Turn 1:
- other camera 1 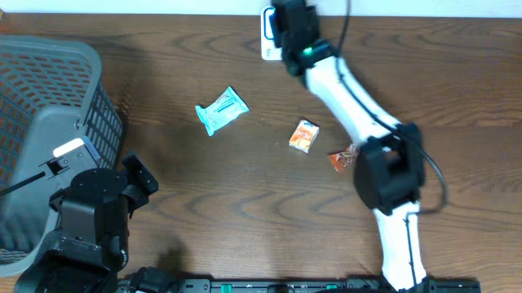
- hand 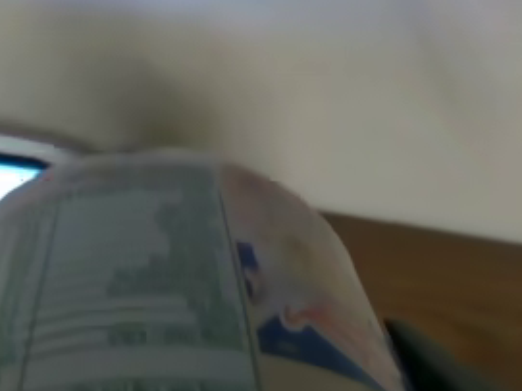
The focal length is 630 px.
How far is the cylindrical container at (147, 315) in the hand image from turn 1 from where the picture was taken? 7 centimeters
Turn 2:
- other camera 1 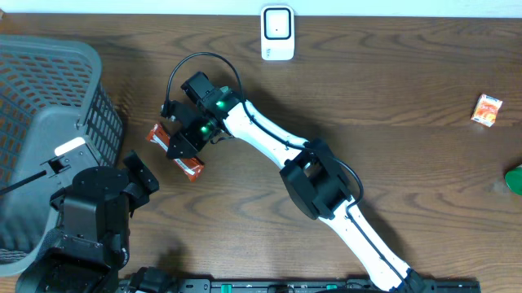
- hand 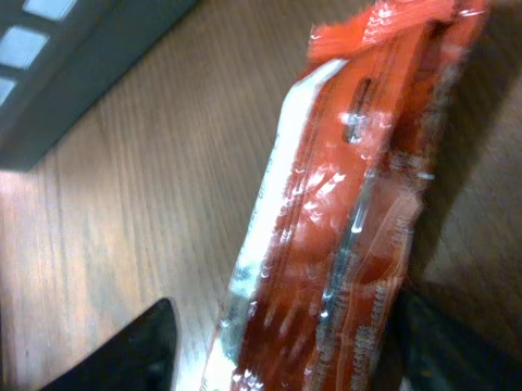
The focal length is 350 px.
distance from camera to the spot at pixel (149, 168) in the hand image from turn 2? 17 centimeters
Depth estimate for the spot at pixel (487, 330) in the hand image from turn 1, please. 39 centimeters
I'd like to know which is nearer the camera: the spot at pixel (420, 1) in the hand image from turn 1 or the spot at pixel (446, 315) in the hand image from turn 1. The spot at pixel (420, 1) in the hand image from turn 1
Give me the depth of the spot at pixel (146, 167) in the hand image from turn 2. 17 centimeters
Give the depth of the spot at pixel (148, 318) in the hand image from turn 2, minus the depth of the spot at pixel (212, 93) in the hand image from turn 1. -22 centimeters
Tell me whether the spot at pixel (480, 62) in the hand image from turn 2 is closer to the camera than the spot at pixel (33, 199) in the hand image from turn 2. Yes
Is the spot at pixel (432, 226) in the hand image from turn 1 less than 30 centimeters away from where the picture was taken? No
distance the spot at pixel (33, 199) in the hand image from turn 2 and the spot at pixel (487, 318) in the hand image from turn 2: 28 centimeters
